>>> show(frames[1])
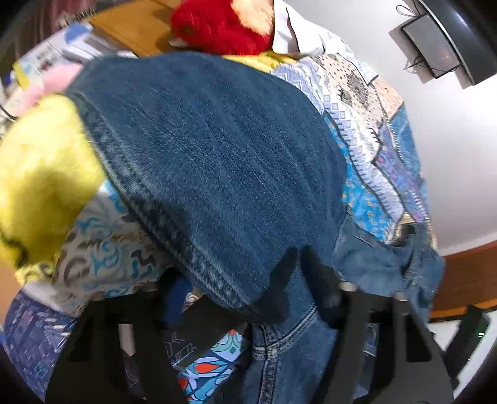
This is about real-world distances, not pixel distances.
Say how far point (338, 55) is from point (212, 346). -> approx 61.2 centimeters
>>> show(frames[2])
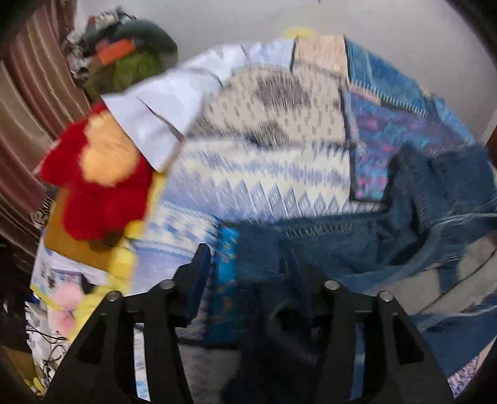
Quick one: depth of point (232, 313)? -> Approximately 13.5 centimeters.
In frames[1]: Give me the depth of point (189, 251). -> 8.2 centimeters from the camera.
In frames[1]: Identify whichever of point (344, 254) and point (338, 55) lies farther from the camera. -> My answer is point (338, 55).
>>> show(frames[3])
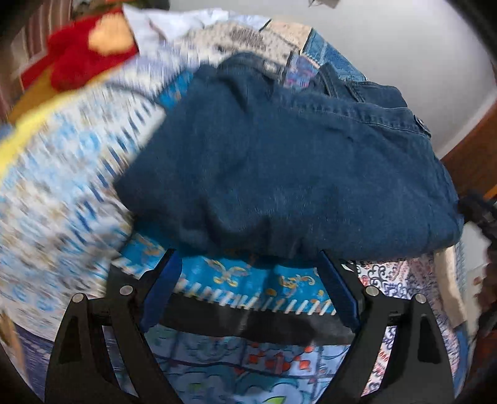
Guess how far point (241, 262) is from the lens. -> Roughly 13.7 centimeters from the viewpoint.
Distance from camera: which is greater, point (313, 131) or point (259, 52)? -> Looks like point (259, 52).
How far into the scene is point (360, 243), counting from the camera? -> That's 13.3 centimeters.
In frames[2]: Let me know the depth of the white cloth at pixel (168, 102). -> The camera is 29.3 centimeters from the white cloth at pixel (168, 102).
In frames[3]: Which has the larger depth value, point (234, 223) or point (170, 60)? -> Looks like point (170, 60).
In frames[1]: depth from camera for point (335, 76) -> It's roughly 30.5 centimeters from the lens.
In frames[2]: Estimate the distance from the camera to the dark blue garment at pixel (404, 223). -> Looks like 13.9 centimeters.
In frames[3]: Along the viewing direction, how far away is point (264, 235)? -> It's about 12.5 centimeters away.
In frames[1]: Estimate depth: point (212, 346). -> 12.2 centimeters from the camera.
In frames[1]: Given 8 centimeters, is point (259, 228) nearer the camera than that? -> No
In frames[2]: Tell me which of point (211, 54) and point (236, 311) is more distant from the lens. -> Point (211, 54) is farther.
